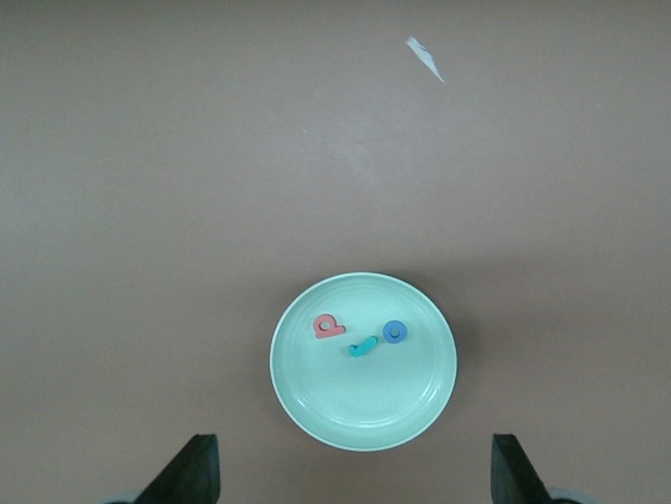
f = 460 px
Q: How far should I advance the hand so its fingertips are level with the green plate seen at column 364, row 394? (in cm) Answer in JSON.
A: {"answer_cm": 34.5}
